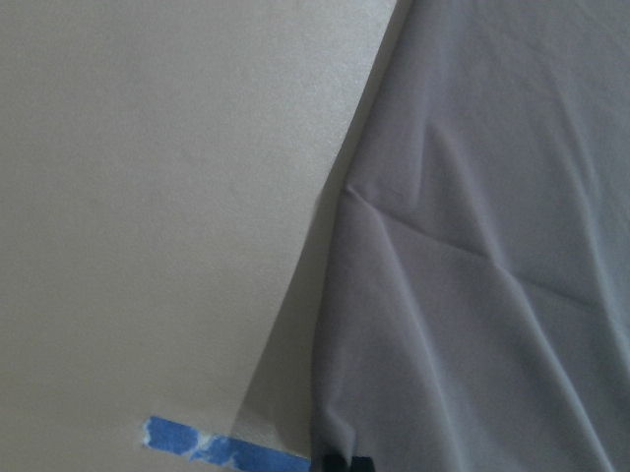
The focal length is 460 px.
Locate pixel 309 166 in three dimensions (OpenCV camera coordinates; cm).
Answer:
(-0.2, -2.9, 18.4)

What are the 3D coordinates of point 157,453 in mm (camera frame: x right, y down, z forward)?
(-54, 74, 157)

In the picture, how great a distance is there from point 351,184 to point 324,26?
6.6cm

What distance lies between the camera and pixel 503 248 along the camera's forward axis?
0.228 metres

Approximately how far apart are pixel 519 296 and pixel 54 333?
204 mm

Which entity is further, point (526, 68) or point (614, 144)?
point (614, 144)

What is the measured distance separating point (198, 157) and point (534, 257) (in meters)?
0.176

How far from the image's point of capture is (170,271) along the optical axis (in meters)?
0.160

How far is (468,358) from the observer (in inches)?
8.50

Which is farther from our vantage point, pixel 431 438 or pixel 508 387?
pixel 508 387

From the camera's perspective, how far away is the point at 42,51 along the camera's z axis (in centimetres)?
14.5

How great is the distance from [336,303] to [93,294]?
0.085 meters

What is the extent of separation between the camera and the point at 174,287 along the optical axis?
0.160 metres

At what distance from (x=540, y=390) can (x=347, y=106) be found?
6.81 inches

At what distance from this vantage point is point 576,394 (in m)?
0.245

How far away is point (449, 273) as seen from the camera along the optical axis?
0.212 metres

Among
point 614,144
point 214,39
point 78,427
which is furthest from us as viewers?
point 614,144

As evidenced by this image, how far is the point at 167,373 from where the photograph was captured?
15.9 cm

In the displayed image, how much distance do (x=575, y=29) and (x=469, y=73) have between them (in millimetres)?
90

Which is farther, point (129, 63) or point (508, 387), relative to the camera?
point (508, 387)

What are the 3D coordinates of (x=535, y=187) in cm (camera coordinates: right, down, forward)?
(11.6, -2.7, 24.0)

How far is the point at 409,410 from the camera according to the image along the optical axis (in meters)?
0.179

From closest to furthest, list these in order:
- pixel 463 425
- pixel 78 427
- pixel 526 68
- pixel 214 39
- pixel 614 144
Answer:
pixel 78 427 → pixel 214 39 → pixel 463 425 → pixel 526 68 → pixel 614 144
